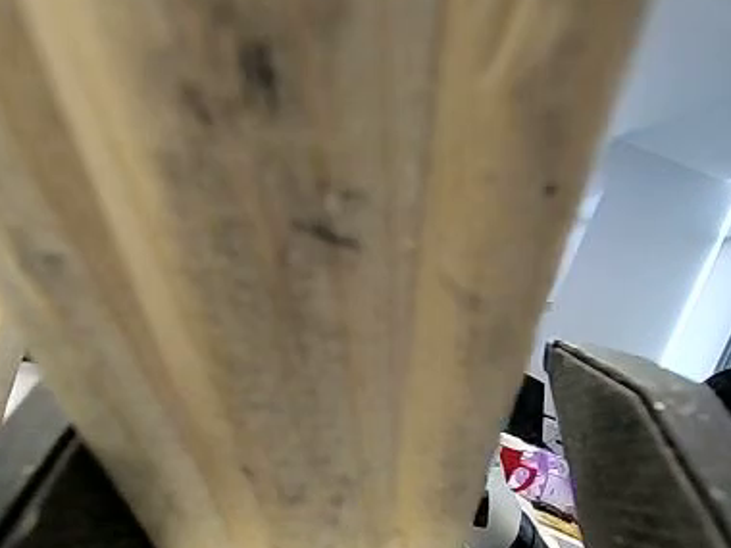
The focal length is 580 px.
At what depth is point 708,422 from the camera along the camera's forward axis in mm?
62

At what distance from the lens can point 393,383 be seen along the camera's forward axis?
56 millimetres

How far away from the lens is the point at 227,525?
6.7cm

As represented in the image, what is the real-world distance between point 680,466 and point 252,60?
0.180 ft

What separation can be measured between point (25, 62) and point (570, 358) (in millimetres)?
73

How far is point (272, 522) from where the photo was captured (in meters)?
0.07

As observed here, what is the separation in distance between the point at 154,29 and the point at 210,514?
0.169ft

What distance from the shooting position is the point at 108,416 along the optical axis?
57 mm

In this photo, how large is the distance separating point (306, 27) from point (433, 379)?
0.03 meters

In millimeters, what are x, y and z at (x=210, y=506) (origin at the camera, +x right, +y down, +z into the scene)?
(-18, 26, 65)

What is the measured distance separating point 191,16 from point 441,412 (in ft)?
0.13

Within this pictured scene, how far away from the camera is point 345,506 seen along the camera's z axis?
0.07 m

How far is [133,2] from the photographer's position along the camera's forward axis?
3.5 centimetres

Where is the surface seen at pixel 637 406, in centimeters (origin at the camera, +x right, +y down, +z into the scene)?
(3.2, 1.5, 6.5)

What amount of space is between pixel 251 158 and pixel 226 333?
0.72 inches

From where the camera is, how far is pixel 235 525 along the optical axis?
6.7 cm

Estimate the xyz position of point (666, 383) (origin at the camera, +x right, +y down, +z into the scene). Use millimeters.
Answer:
(36, 13, 68)

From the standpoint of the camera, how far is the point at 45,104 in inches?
1.54
